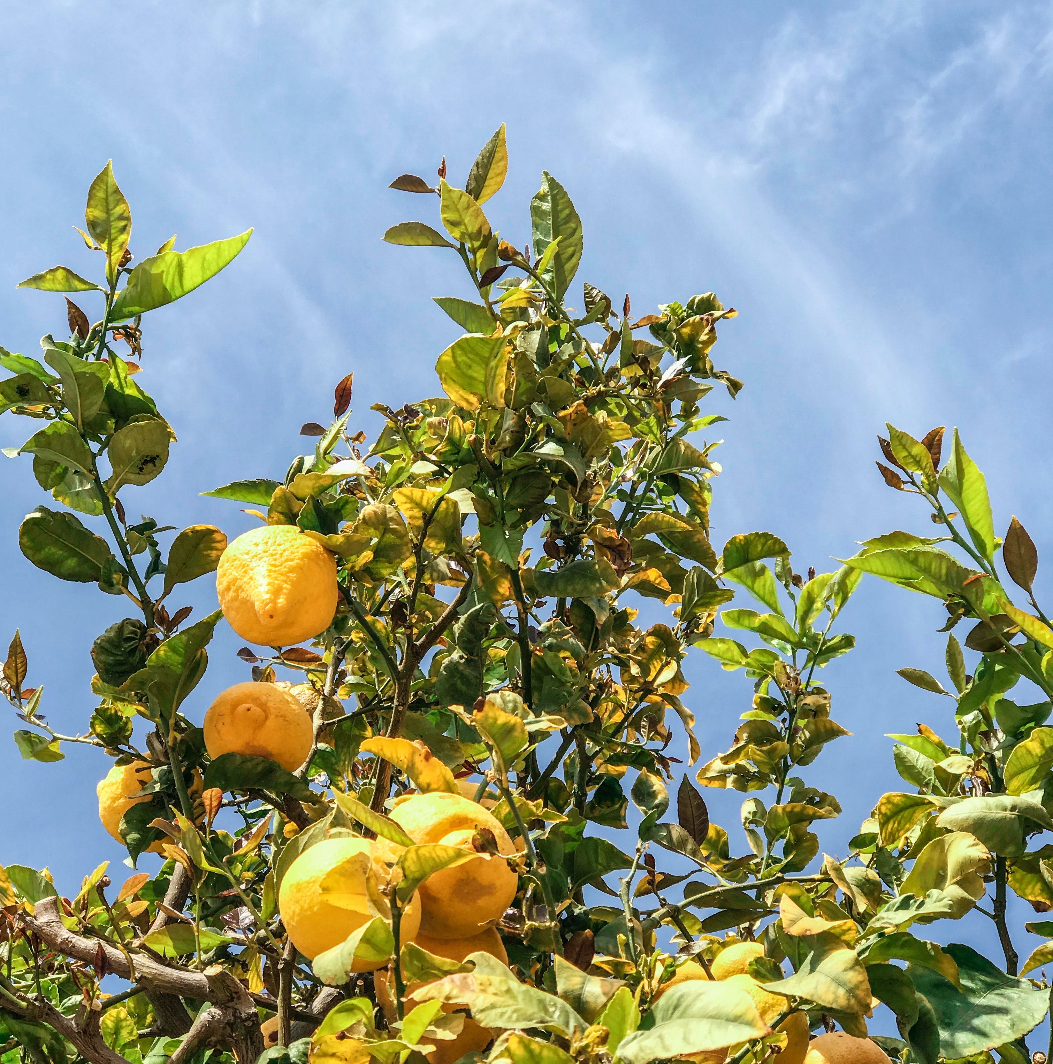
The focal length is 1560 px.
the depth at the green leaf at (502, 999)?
About 751 millimeters.

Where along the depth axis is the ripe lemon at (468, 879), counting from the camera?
Roughly 847 millimeters.

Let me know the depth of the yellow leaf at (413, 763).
Approximately 916 millimeters.

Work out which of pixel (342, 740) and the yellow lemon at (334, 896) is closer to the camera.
Should be the yellow lemon at (334, 896).

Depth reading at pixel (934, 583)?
It's 970 millimeters away.

